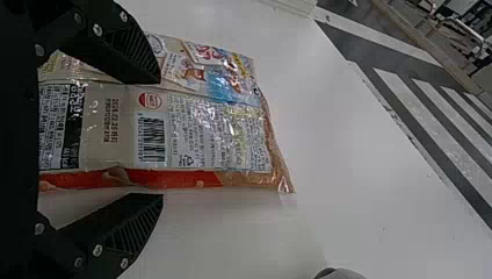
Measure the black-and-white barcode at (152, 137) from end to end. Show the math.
Actual span ~ 3.1 cm
Edge pixels: (152, 117), (152, 162)
Apparent span = 162 - 117 = 45 px
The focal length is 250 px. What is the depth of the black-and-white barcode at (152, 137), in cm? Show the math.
Depth = focal length * actual span / apparent span = 250 * 3.1 / 45 = 17.2 cm
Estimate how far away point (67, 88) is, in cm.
15.8
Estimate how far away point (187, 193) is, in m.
0.20
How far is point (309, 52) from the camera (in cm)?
50.1
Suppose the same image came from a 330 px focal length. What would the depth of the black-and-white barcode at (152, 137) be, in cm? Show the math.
Depth = focal length * actual span / apparent span = 330 * 3.1 / 45 = 22.7 cm
